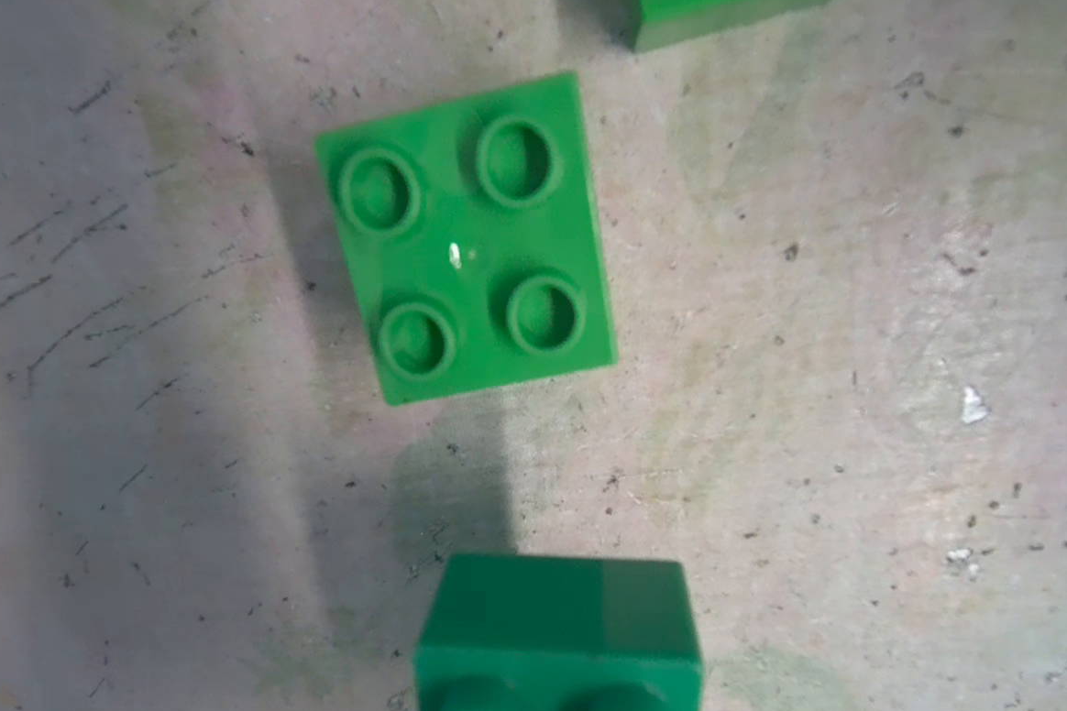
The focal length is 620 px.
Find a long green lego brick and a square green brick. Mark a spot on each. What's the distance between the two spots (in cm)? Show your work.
Long green lego brick: at (558, 657), depth: about 6.8 cm
Square green brick: at (460, 184), depth: about 7.0 cm
Gap in the image plane: about 5.1 cm
Depth gap = 7.0 - 6.8 = 0.2 cm
Total distance = sqrt(gap in the image plane^2 + depth gap^2) = sqrt(5.1^2 + 0.2^2) = 5.1 cm
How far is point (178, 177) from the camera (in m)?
0.11
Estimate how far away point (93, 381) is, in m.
0.12
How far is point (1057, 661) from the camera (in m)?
0.13
